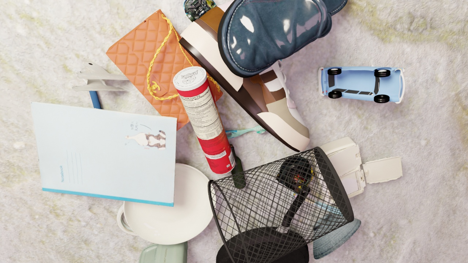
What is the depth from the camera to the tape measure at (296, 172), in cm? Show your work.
Opposite edges: (297, 156), (297, 193)
Actual size across the line of sight ~ 7.9 cm
Apparent size = 193 - 156 = 37 px
Focal length ~ 340 px
Distance from the camera = focal length * actual size / apparent size = 340 * 7.9 / 37 = 72.6 cm
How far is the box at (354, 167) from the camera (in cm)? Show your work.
Opposite edges: (341, 181), (400, 157)
Actual size across the line of sight ~ 13.7 cm
Apparent size = sqrt((400 - 341)**2 + (181 - 157)**2) = 64 px
Distance from the camera = focal length * actual size / apparent size = 340 * 13.7 / 64 = 72.8 cm
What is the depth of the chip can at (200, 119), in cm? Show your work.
Opposite edges: (186, 67), (222, 174)
Actual size across the line of sight ~ 19.3 cm
Apparent size = sqrt((222 - 186)**2 + (174 - 67)**2) = 113 px
Distance from the camera = focal length * actual size / apparent size = 340 * 19.3 / 113 = 58.1 cm
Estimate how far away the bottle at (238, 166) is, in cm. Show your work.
Opposite edges: (231, 144), (240, 189)
Actual size across the line of sight ~ 9.4 cm
Apparent size = sqrt((240 - 231)**2 + (189 - 144)**2) = 46 px
Distance from the camera = focal length * actual size / apparent size = 340 * 9.4 / 46 = 69.5 cm
